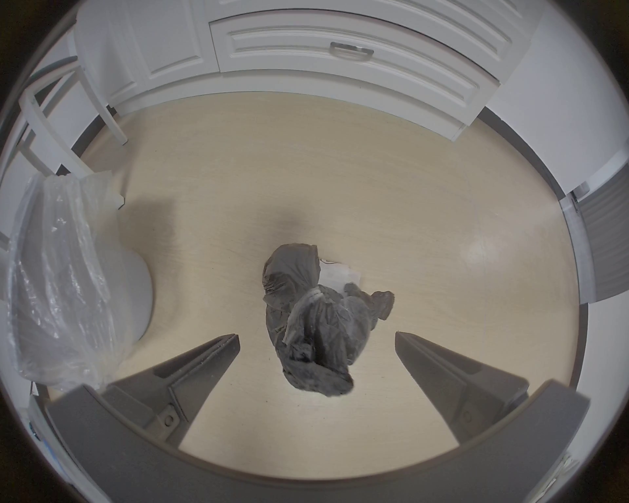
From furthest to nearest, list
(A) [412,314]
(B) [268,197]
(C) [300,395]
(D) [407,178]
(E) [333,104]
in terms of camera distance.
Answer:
(E) [333,104] → (D) [407,178] → (B) [268,197] → (A) [412,314] → (C) [300,395]

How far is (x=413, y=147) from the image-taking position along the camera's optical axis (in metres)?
0.370

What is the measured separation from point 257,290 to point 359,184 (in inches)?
10.39

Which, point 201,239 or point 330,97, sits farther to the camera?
point 330,97

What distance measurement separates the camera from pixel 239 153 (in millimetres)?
317

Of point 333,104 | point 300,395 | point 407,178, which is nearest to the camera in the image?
point 300,395

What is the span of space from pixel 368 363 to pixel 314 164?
14.19 inches

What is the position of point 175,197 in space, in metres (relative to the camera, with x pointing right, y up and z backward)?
(-0.284, 0.110, -0.275)

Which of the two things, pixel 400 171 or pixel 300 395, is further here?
pixel 400 171

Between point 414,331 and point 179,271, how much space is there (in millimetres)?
399

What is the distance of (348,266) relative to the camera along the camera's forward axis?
10.05 inches

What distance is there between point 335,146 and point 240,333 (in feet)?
1.318

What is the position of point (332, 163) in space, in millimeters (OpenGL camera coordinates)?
(35, 180, -321)

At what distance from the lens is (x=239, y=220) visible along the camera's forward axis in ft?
0.884

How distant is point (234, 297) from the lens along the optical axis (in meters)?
0.233

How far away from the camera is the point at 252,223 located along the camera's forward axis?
269 mm

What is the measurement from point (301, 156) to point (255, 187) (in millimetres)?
116

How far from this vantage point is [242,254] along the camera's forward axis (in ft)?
0.828

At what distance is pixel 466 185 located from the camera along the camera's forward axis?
352mm

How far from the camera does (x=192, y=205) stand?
27.3 cm

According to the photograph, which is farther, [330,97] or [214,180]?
[330,97]

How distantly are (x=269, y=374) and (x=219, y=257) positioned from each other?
0.626 feet

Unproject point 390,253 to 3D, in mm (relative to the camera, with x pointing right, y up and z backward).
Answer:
(127, -3, -271)
